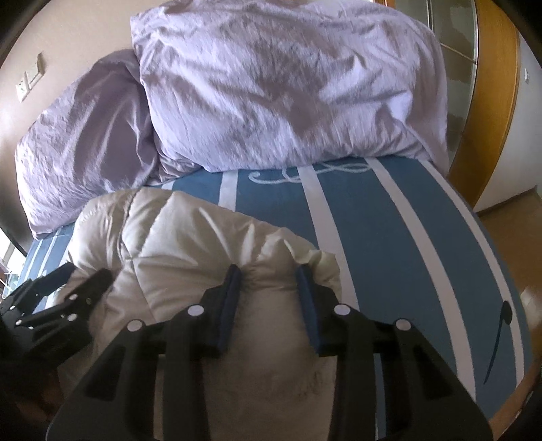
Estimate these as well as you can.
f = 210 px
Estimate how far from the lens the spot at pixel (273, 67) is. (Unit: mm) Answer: roughly 237mm
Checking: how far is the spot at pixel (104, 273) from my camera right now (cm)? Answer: roughly 12.6cm
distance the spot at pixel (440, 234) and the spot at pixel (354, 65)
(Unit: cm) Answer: roughly 28.6cm
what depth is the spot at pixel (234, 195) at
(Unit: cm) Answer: roughly 32.1cm
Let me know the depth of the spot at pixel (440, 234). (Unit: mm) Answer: roughly 222mm
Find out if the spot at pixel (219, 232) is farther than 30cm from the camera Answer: no
